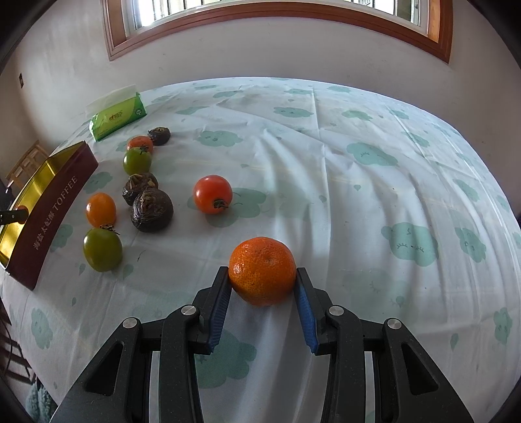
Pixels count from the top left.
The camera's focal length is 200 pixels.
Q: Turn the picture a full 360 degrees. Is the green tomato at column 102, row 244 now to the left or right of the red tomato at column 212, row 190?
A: Left.
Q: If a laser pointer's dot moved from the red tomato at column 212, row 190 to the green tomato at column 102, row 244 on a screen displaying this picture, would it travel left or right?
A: Left.
